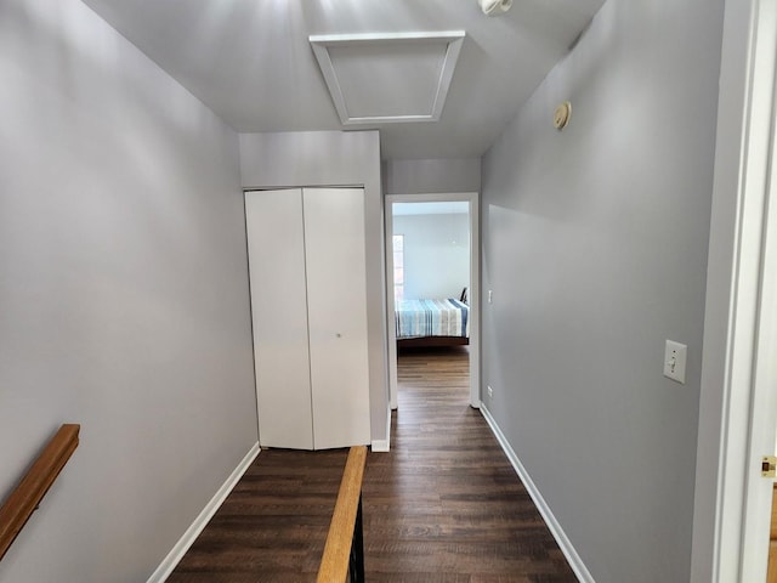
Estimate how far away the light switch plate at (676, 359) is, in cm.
101.0
